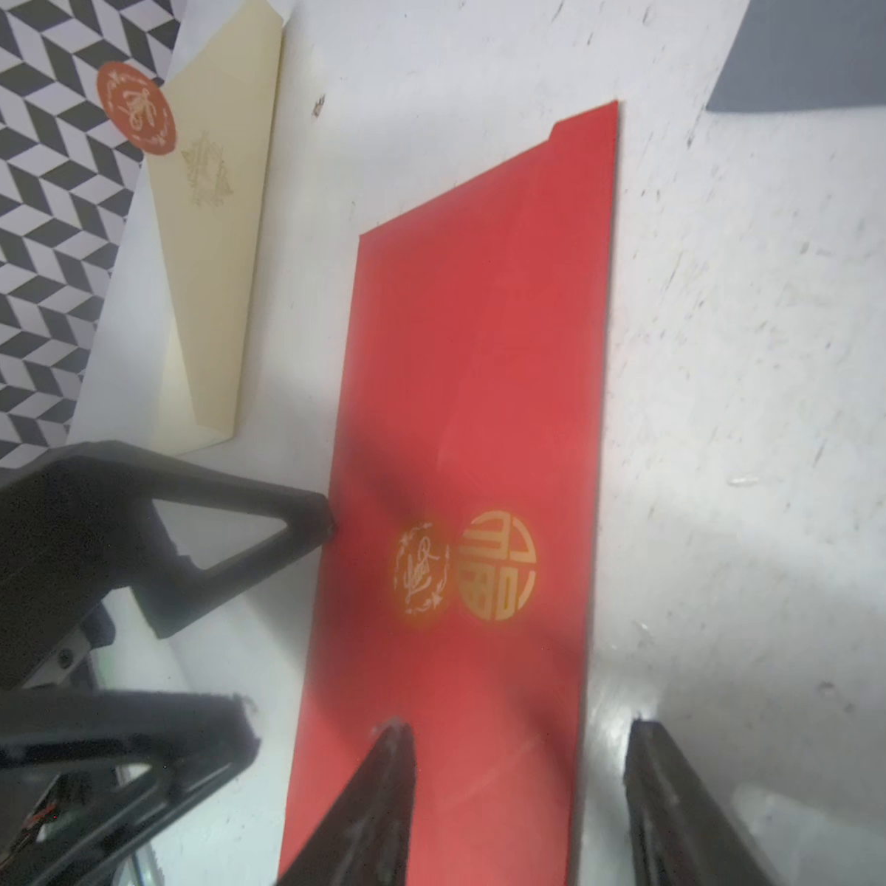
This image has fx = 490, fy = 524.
**Suppose the gold seal at (495, 567) is to be moved into the round orange seal at (145, 115)'s column of the photo. Is the needed shift toward the left?**
Yes

**If the picture loses rows of pixels from its bottom, does the gold seal at (495, 567) outlast the round orange seal at (145, 115)?**
No

**With image rows numbered from the top starting at zero, is the row number of the gold seal at (495, 567) larger than that of the round orange seal at (145, 115)?**
Yes

**If an outpainting tool extended the scene outward past the gold seal at (495, 567), away from the round orange seal at (145, 115), which border would grow, right or left?**
Right

